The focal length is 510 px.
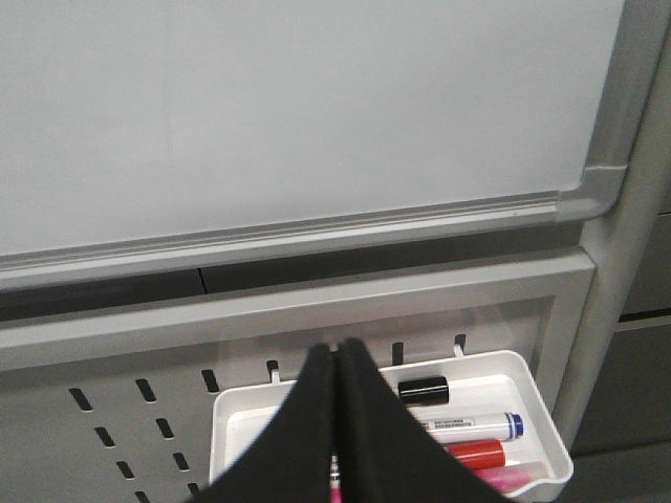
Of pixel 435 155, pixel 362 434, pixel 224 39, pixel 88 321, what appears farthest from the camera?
pixel 88 321

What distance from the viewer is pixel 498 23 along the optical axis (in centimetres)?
21.9

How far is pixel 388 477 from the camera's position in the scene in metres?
0.066

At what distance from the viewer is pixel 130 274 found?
0.872 feet

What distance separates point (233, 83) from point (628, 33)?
176mm

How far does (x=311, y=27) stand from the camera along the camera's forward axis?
21.1 centimetres

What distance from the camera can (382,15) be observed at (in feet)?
0.694

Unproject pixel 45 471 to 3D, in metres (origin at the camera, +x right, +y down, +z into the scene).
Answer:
(-0.214, 0.168, 0.376)

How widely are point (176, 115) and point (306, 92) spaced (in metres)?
0.057

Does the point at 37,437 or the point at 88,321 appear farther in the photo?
the point at 37,437

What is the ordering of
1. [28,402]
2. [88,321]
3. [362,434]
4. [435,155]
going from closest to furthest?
[362,434] < [435,155] < [88,321] < [28,402]

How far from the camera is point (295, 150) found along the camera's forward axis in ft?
0.796

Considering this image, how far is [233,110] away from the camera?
227mm

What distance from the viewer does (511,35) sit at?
22.3 cm

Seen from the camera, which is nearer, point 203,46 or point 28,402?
point 203,46

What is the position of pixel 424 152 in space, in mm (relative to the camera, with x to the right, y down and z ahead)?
(42, -43, 252)

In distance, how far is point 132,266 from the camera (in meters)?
0.263

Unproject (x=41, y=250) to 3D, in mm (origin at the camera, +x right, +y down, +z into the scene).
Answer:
(-148, 5, 257)

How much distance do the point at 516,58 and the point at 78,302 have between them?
0.257 meters

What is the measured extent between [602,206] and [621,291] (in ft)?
0.194

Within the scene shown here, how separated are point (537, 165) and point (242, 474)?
23.9 cm

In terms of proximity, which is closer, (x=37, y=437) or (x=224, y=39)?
(x=224, y=39)

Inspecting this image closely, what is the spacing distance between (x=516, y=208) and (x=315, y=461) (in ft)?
0.780
